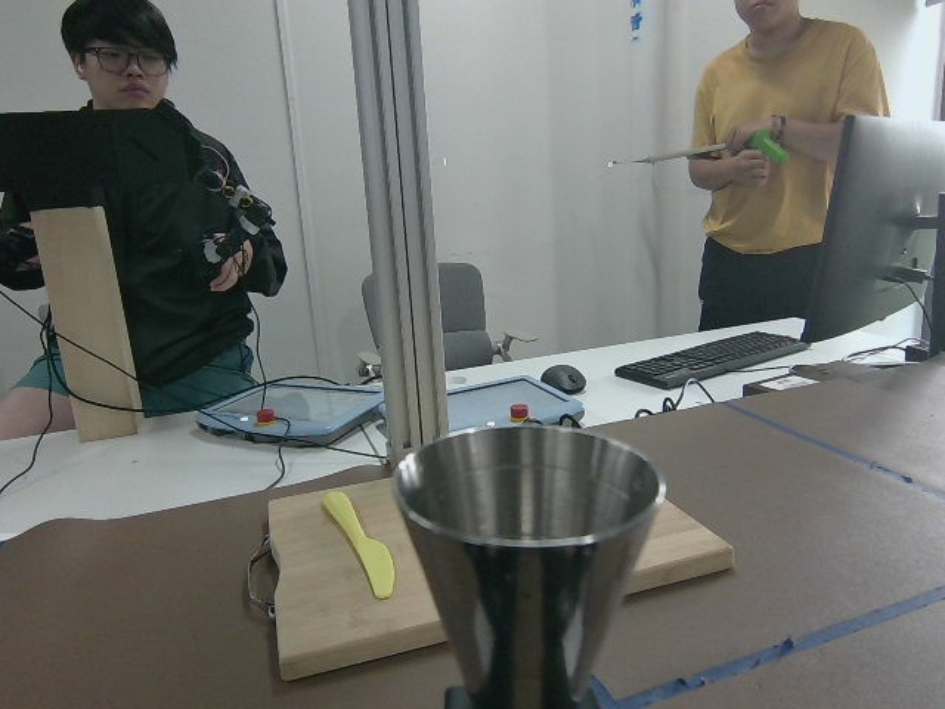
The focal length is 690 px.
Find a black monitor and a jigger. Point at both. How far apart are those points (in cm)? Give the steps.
Black monitor: pixel (883, 213), depth ≈ 102.3 cm
Jigger: pixel (542, 601), depth ≈ 17.3 cm
Difference across the image ≈ 65.8 cm
Depth difference = 102.3 - 17.3 = 85.0 cm
Straight-line distance = sqrt(difference across the image^2 + depth difference^2) = sqrt(65.8^2 + 85.0^2) = 107.5 cm
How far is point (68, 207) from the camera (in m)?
1.109
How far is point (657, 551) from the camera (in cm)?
51.1
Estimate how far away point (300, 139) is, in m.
2.415
